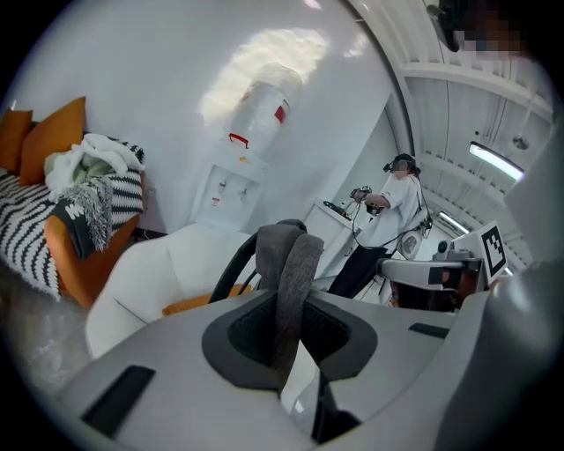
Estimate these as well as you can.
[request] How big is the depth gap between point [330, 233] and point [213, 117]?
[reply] 550 mm
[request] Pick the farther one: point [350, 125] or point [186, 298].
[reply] point [350, 125]
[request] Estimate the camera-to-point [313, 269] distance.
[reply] 95 mm
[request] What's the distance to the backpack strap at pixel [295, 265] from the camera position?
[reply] 95 mm
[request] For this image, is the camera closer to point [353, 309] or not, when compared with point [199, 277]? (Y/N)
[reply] Y
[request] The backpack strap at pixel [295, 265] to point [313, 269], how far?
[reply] 14 mm
